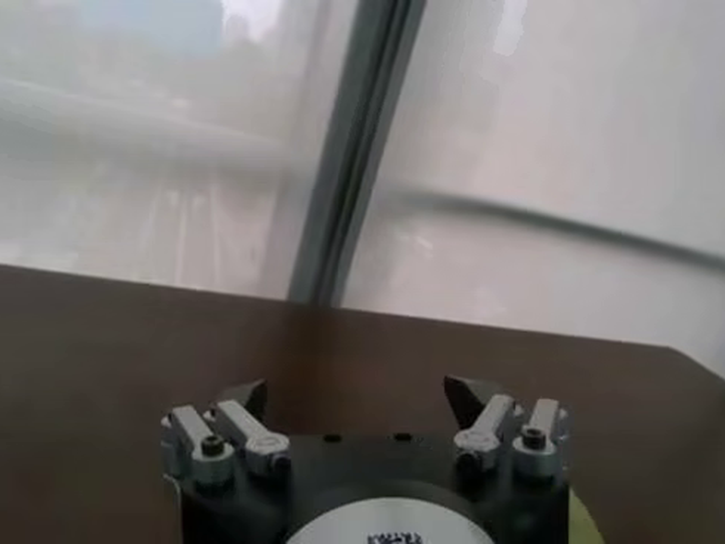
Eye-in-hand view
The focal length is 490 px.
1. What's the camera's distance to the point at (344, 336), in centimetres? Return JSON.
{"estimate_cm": 60}
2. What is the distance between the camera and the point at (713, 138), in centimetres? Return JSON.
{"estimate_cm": 94}
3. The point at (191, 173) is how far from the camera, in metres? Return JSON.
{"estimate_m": 0.72}
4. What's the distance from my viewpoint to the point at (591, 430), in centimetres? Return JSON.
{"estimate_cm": 56}
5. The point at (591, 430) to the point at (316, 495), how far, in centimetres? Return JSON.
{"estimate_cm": 51}
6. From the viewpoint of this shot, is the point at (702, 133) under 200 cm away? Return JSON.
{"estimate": true}
